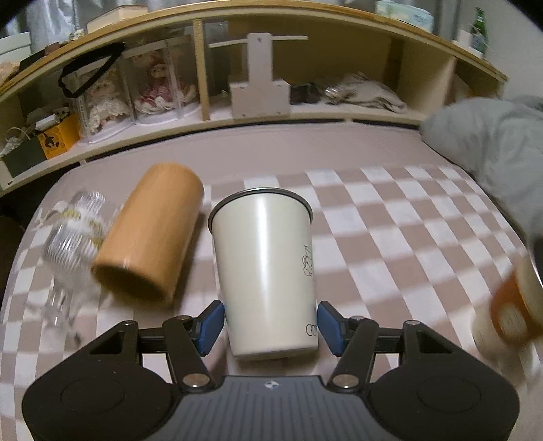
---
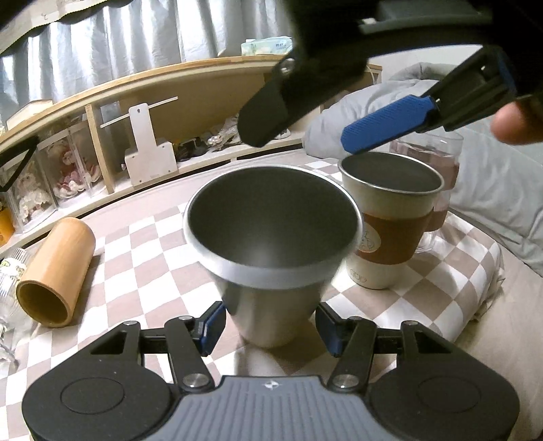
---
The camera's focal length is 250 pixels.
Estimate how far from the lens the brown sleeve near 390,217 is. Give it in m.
Estimated at 0.155 metres.
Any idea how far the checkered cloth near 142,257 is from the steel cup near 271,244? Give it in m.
The distance is about 0.198 metres.
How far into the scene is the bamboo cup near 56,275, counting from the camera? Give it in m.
0.178 metres, roughly.
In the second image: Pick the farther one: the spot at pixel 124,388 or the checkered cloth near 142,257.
The checkered cloth near 142,257.
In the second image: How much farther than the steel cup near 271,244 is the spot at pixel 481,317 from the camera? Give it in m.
Around 0.096 metres deeper.
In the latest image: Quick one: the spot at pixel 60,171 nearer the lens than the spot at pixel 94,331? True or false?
false
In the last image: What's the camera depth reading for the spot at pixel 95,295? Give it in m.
Roughly 0.228 metres from the viewpoint.
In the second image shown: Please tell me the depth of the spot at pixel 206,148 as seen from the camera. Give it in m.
0.725 metres.
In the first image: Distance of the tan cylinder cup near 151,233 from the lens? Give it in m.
Approximately 0.172 metres.
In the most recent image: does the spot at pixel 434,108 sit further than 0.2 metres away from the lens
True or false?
false
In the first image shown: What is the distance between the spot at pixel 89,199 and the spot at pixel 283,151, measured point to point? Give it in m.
~0.335 metres
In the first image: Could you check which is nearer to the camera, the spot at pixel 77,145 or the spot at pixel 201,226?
The spot at pixel 201,226.
